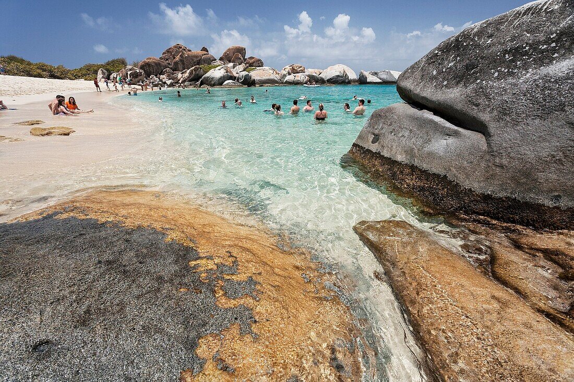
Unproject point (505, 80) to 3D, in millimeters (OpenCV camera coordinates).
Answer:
(3428, -1736, 3840)

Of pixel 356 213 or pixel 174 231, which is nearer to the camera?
pixel 174 231

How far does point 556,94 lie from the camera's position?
3.39m

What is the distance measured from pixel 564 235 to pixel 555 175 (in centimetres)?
81

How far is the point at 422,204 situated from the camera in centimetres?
458

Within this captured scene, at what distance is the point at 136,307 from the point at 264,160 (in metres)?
5.80

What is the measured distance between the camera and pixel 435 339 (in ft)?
7.20

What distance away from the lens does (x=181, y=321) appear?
1856 mm

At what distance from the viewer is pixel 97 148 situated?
24.5ft

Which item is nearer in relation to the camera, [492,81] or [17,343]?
[17,343]

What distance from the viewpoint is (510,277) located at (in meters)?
2.79

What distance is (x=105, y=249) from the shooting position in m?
2.45

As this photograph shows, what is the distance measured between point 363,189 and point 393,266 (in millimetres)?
2531

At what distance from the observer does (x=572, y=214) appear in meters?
3.34

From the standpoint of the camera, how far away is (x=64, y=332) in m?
1.61

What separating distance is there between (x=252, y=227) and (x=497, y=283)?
324cm

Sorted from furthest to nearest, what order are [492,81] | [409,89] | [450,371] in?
[409,89], [492,81], [450,371]

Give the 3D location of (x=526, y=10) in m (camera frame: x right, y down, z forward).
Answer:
(3.83, -2.89, 3.91)

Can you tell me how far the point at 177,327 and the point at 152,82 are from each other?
169 feet

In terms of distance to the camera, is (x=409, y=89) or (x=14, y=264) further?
(x=409, y=89)

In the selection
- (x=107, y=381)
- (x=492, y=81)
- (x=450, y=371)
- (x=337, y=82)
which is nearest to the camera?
(x=107, y=381)

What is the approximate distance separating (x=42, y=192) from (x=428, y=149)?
7207mm

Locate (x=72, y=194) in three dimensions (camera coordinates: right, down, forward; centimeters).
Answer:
(-398, 6, 454)
